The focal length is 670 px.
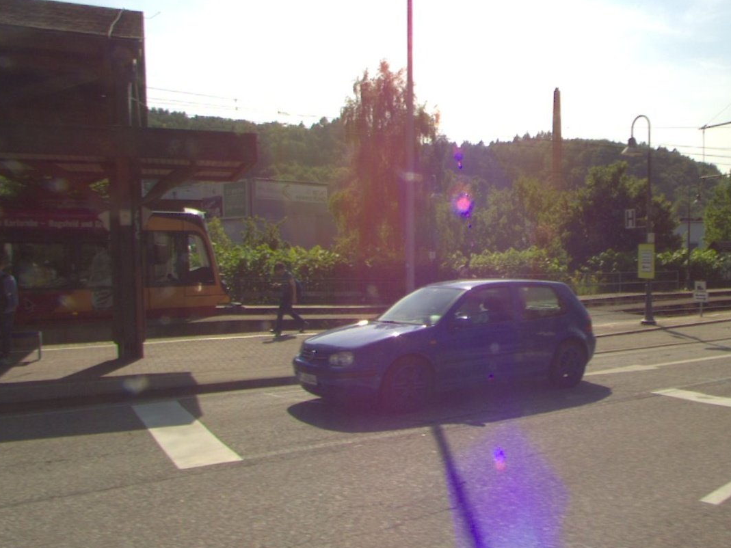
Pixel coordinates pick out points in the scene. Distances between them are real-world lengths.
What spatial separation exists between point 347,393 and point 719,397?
4.55 m

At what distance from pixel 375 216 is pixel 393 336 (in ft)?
94.8

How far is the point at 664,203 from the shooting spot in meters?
41.7

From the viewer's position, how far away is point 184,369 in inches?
428

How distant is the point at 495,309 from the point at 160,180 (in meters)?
6.57

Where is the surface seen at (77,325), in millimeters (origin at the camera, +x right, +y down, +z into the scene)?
(-7005, 1238, 17994)

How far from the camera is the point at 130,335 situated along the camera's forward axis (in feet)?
39.5

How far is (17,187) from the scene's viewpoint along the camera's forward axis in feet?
91.6

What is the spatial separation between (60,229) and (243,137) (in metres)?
10.3

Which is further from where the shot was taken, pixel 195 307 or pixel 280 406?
pixel 195 307

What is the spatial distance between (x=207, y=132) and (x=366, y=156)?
25960 mm

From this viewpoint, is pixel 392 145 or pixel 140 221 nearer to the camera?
pixel 140 221

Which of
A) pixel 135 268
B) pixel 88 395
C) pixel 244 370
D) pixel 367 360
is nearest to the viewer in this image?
pixel 367 360

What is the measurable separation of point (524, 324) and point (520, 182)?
48.0m

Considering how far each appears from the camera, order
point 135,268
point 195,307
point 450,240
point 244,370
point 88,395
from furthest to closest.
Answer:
point 450,240 → point 195,307 → point 135,268 → point 244,370 → point 88,395

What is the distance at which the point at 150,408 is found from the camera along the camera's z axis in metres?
8.28

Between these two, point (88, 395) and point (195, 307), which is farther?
point (195, 307)

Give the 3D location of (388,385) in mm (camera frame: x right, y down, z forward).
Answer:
(269, 1162, 7285)

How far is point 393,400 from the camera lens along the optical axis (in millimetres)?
7267

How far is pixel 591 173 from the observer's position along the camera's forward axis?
39.0 meters

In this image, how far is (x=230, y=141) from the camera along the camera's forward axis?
433 inches

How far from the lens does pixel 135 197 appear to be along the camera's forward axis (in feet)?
39.4

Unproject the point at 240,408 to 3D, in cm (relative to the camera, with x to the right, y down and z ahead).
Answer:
(-141, 150, 807)
